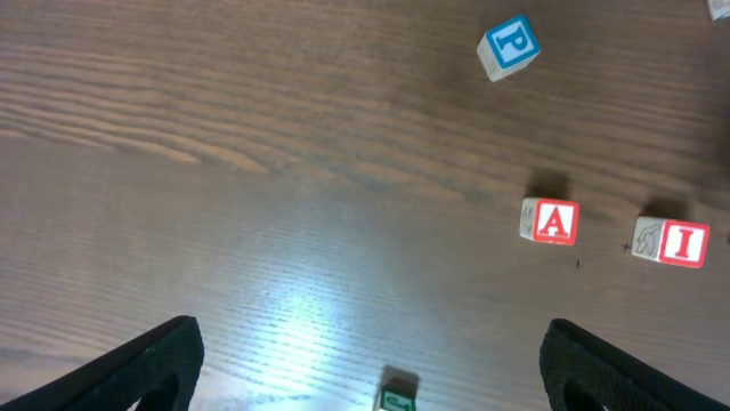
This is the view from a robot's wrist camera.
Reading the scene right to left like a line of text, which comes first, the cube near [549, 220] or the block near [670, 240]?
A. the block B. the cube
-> A.
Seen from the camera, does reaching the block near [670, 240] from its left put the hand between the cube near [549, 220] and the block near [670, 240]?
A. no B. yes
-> B.
